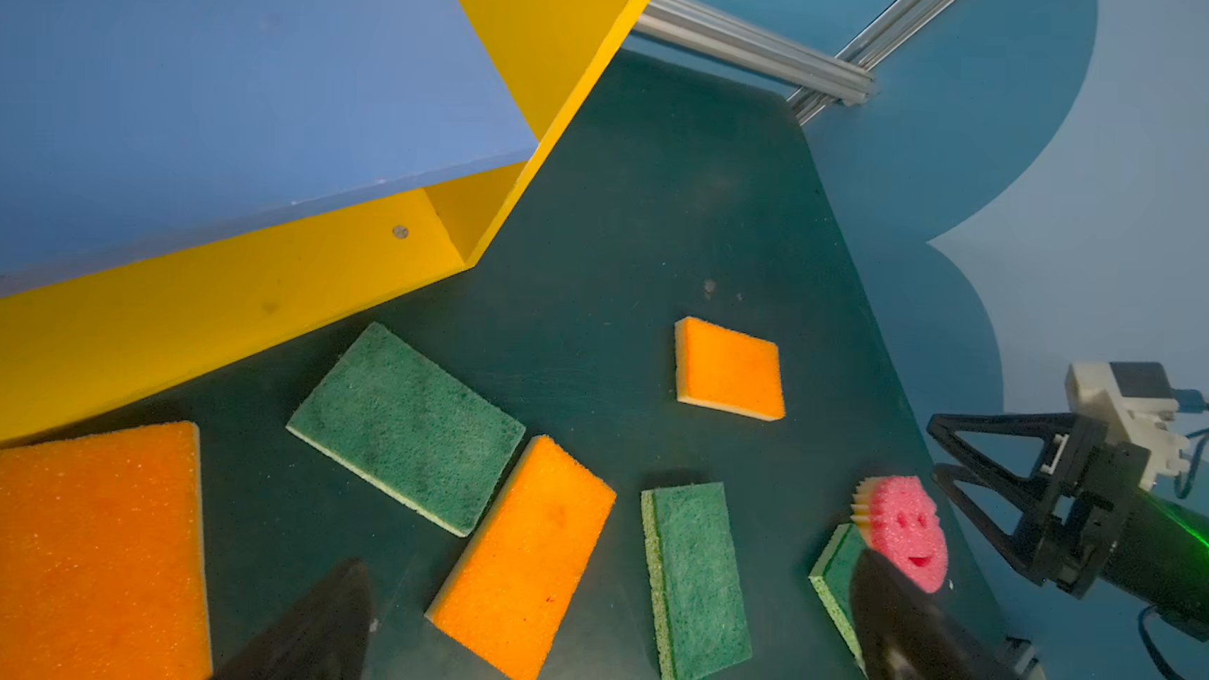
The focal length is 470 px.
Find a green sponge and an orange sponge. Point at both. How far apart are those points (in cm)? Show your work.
Green sponge: pixel (392, 416), depth ≈ 27.6 cm
Orange sponge: pixel (500, 604), depth ≈ 27.4 cm
Gap across the image ≈ 11.9 cm
Depth gap = 27.6 − 27.4 = 0.2 cm
Total distance = √(gap across the image² + depth gap²) = √(11.9² + 0.2²) = 11.9 cm
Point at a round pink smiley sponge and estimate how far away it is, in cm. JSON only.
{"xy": [891, 507], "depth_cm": 46.3}
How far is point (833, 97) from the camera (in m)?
0.71
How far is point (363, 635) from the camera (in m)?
0.09
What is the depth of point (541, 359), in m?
0.36
